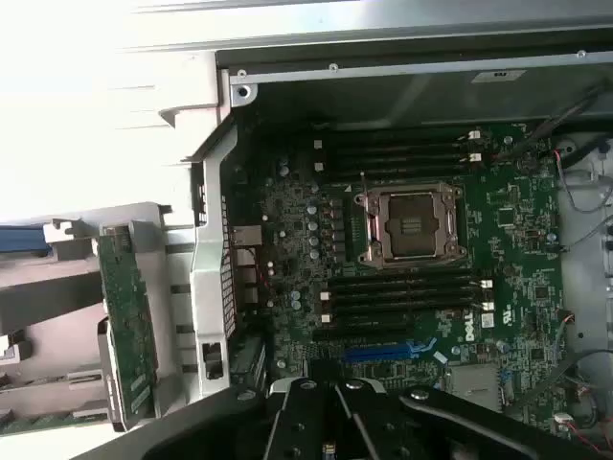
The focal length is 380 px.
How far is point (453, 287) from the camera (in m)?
0.352
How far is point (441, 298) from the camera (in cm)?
35.2
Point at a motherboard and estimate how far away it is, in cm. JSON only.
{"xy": [403, 264], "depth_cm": 35.2}
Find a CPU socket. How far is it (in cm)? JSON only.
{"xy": [412, 227], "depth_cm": 35.2}
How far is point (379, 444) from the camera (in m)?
0.076
